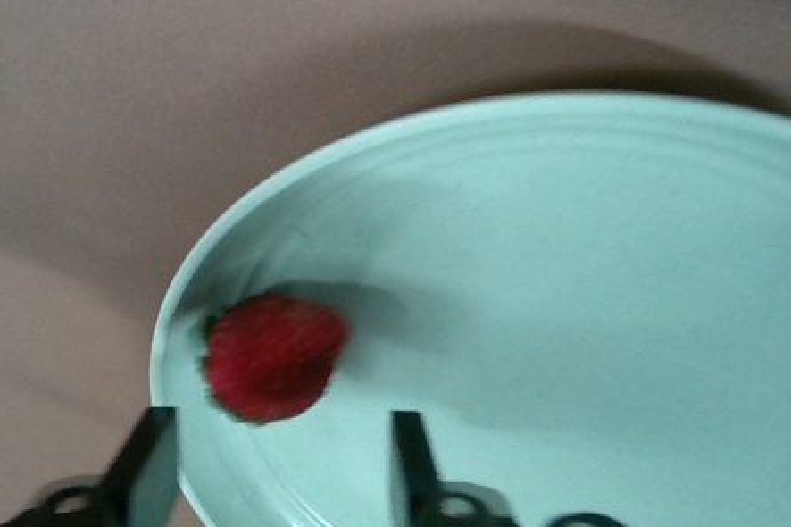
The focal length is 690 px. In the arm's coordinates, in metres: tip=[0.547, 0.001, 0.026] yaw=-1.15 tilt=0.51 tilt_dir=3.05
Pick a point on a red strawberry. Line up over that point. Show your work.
Red strawberry: pixel (274, 345)
Where the gripper would land: (315, 384)
Gap right in the picture ~ -0.003 m
Gap up in the picture ~ 0.032 m
Picture right, in the arm's axes = (cos(yaw), sin(yaw)) = (cos(-1.15), sin(-1.15)) = (0.408, -0.913)
Picture up, in the arm's axes = (-sin(yaw), cos(yaw)) = (0.913, 0.408)
Move = gap right * picture right + gap up * picture up = -0.003 * (0.408, -0.913) + 0.032 * (0.913, 0.408) = (0.028, 0.016) m
New position = tip + move = (0.547, 0.001) + (0.028, 0.016) = (0.575, 0.017) m
Length of the move = sqrt(0.028**2 + 0.016**2) = 0.032 m
Lined up before moving (within 0.02 m)? 0.032 >= 0.02, so no
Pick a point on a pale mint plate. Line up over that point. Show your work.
Pale mint plate: pixel (624, 295)
Where the gripper would land: (315, 384)
Gap right in the picture ~ 0.071 m
Gap up in the picture ~ 0.045 m
Picture right, in the arm's axes = (cos(yaw), sin(yaw)) = (cos(-1.15), sin(-1.15)) = (0.408, -0.913)
Picture up, in the arm's axes = (-sin(yaw), cos(yaw)) = (0.913, 0.408)
Move = gap right * picture right + gap up * picture up = 0.071 * (0.408, -0.913) + 0.045 * (0.913, 0.408) = (0.070, -0.046) m
New position = tip + move = (0.547, 0.001) + (0.070, -0.046) = (0.617, -0.045) m
Length of the move = sqrt(0.070**2 + (-0.046)**2) = 0.084 m
Lined up before moving (within 0.02 m)? 0.084 >= 0.02, so no
